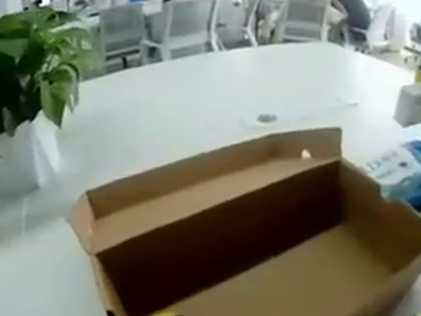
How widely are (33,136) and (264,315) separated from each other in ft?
1.439

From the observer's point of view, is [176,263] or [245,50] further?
[245,50]

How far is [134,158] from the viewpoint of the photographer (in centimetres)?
54.2

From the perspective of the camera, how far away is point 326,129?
359 millimetres

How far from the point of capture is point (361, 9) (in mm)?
2912

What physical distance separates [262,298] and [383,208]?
0.162 metres

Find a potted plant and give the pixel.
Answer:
[0, 92]

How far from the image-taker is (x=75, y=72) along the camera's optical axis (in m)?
0.511

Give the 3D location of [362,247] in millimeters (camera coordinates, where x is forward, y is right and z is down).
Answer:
(320, 178, 106)

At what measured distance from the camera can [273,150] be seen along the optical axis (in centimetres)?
47.6

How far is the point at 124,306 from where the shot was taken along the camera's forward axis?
0.907 ft

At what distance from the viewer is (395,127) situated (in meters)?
0.567

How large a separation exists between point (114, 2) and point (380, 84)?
17.961 ft

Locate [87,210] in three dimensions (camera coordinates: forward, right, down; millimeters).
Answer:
(364, -160, 60)

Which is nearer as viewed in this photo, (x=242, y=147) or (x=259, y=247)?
(x=259, y=247)

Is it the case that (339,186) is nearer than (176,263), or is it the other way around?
(176,263)

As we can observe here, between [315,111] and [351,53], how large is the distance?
639 millimetres

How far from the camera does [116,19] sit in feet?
9.130
